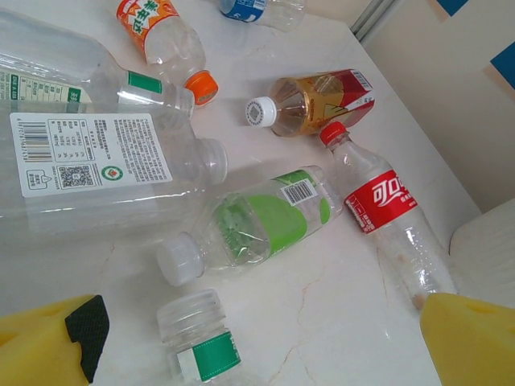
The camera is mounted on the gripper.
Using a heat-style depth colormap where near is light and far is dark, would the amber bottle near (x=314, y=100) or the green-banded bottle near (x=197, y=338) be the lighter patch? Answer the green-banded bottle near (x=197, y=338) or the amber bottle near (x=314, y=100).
The green-banded bottle
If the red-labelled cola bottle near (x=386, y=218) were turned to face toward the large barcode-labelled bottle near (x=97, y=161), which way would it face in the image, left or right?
Left
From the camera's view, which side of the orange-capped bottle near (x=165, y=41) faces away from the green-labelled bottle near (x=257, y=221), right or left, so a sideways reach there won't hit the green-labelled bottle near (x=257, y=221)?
Left
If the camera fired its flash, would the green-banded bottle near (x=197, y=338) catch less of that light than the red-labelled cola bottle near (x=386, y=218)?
No
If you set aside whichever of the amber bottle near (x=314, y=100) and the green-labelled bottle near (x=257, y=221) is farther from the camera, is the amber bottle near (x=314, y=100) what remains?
No
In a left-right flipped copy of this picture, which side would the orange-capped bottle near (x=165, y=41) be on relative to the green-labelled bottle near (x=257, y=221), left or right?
Right
